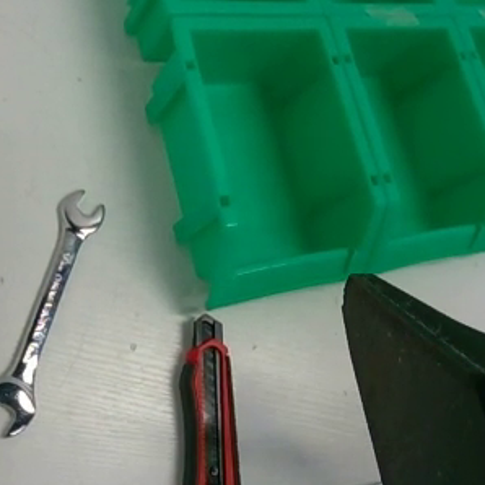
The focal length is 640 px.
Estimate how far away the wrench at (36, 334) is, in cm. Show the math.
Real size ≈ 12.7 cm
Edges: (7, 407), (85, 214)
Size in the image = √((85 - 7)² + (407 - 214)²) = 208 px
Distance from the camera = focal length · real size / size in the image = 640 · 12.7 / 208 = 39.1 cm
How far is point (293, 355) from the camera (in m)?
0.440
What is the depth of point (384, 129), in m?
0.528
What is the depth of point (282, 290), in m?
0.417
